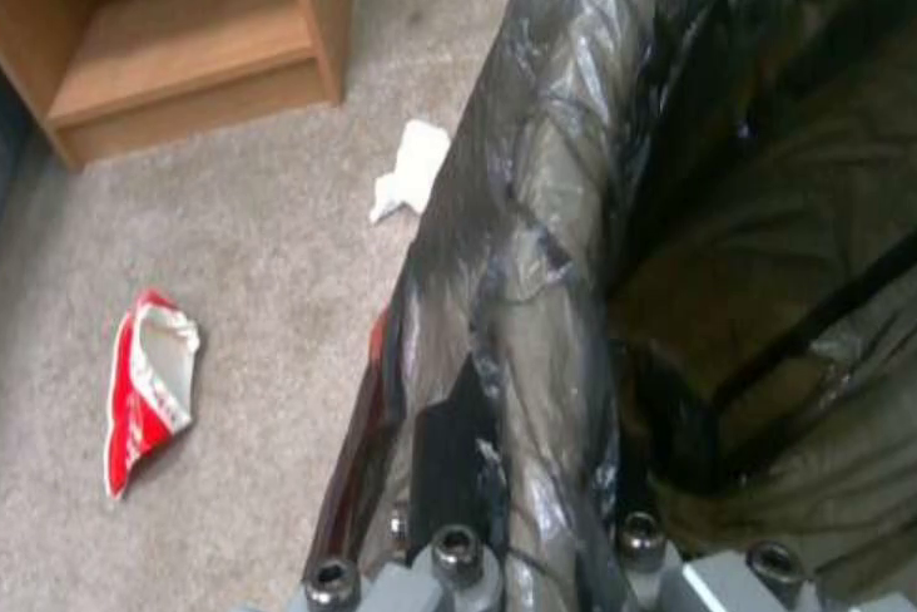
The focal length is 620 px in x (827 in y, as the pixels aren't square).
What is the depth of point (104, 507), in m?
0.613
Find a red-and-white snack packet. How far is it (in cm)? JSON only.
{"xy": [144, 381], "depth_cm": 58.4}
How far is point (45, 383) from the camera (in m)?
0.703
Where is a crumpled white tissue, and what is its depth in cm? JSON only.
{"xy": [409, 169], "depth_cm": 68.6}
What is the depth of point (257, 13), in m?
0.806
